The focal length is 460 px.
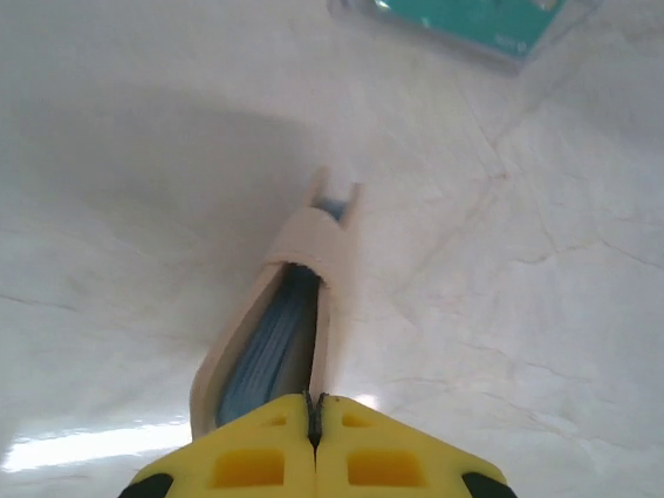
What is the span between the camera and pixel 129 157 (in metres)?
0.17

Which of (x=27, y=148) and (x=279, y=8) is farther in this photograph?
(x=279, y=8)

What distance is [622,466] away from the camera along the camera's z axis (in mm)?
306

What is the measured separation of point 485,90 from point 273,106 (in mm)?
111

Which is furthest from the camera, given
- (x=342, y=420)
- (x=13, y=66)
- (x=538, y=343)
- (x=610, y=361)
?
(x=610, y=361)

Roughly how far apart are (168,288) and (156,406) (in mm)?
49

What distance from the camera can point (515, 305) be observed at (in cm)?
25.5

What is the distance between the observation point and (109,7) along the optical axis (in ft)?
0.54

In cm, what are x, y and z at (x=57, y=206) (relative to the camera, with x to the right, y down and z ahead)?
(-10.1, -1.5, 16.4)

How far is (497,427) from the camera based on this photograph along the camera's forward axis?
10.20 inches

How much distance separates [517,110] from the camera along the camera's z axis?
24.2cm

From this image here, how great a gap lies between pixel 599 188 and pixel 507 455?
0.16 metres

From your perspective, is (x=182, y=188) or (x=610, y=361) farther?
(x=610, y=361)

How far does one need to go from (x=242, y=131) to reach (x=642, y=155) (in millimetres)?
244

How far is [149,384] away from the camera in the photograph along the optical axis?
183mm

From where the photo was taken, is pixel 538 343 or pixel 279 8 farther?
pixel 538 343

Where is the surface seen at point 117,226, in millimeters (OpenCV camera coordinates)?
(-82, -9, 172)

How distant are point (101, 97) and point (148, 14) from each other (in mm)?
36

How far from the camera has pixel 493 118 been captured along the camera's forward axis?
23.7 centimetres

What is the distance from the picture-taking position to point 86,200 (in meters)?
0.17

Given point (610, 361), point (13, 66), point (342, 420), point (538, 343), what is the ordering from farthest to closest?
point (610, 361)
point (538, 343)
point (13, 66)
point (342, 420)

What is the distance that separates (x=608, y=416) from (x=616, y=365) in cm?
3.4

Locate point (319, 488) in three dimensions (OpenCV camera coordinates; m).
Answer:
(-0.002, 0.032, 0.061)
